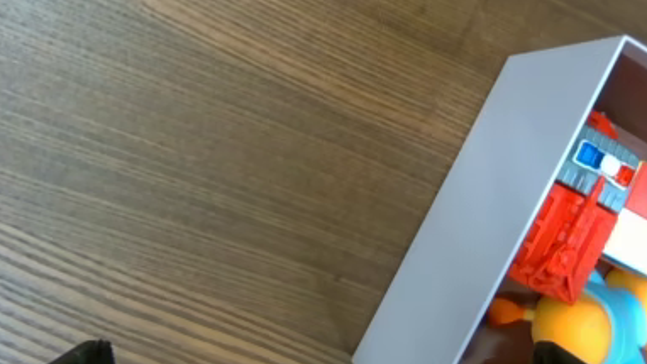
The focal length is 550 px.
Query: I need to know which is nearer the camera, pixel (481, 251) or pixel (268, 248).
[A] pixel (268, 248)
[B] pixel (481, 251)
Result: [B] pixel (481, 251)
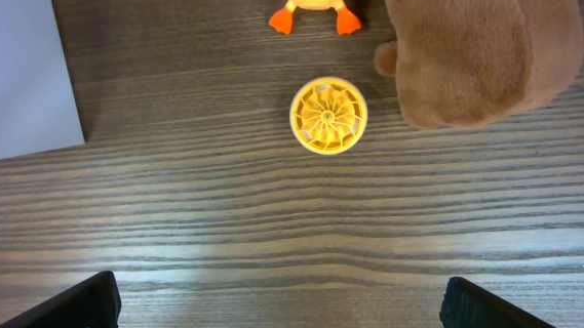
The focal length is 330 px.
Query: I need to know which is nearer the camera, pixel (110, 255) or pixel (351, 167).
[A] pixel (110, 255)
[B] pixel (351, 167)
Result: [B] pixel (351, 167)
